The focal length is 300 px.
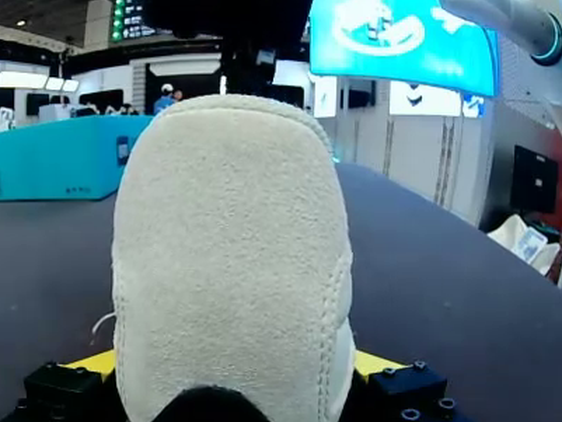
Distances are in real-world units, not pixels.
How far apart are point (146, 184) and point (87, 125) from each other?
0.427m

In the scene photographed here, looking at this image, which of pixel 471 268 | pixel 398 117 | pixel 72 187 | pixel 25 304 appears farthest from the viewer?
pixel 398 117

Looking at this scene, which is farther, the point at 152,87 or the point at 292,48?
the point at 152,87

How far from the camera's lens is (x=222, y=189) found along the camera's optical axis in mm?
70

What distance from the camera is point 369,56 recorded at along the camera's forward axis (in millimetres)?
1367

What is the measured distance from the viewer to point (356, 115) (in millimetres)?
5289

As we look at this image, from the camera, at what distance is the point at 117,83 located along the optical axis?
16.967ft

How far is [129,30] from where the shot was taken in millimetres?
4655

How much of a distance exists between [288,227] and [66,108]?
23.161 ft

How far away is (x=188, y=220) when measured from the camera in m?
0.068

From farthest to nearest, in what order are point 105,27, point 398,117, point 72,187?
1. point 105,27
2. point 398,117
3. point 72,187

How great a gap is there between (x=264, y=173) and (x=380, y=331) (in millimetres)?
158

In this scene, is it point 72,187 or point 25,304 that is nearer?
point 25,304

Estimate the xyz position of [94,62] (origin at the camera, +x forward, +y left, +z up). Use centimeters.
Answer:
(492.0, 385.5, 337.5)

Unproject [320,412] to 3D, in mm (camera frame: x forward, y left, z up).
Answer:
(62, -12, -50)

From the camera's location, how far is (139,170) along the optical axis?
0.071 metres

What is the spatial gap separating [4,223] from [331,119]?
5805 mm

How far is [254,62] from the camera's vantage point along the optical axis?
17.4cm

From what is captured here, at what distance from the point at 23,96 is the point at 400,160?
292.00 inches

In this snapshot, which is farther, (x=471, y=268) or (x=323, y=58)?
(x=323, y=58)

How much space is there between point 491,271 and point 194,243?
35.6 cm

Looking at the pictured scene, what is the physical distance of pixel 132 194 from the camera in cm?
7.0

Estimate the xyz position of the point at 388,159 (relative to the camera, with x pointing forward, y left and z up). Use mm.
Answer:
(4586, -1774, 858)
